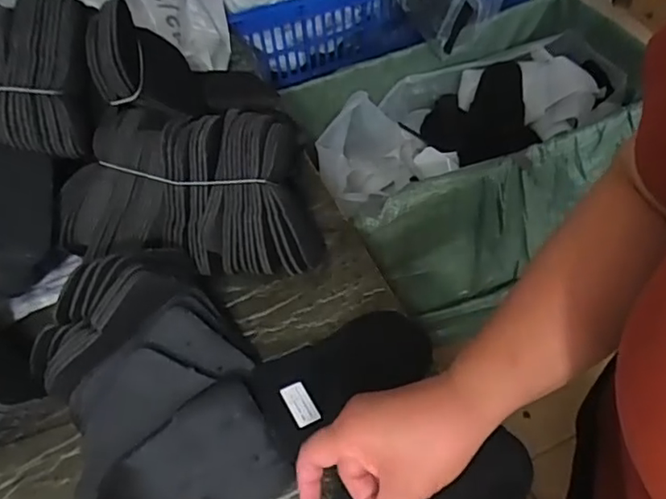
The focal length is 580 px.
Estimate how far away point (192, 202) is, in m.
0.52
